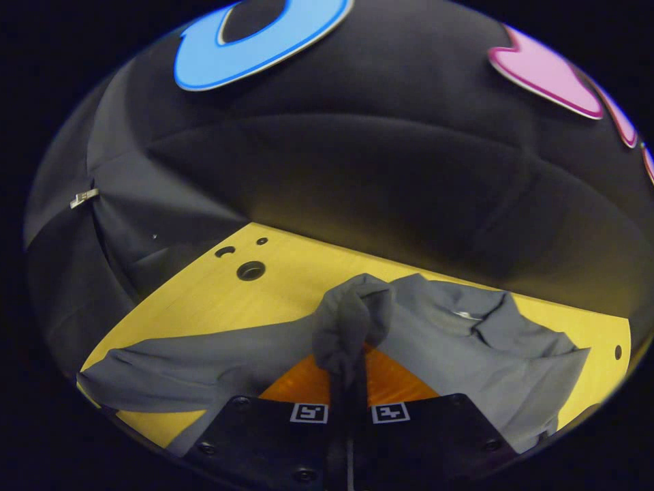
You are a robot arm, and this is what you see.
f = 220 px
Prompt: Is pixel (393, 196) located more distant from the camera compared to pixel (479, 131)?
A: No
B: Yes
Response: B

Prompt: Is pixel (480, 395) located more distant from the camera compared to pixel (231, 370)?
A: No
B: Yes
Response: A

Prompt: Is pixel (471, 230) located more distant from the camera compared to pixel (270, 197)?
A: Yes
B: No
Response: B

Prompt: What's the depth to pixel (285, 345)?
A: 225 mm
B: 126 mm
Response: A

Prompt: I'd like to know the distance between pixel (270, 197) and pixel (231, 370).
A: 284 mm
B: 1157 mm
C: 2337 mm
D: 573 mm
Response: A

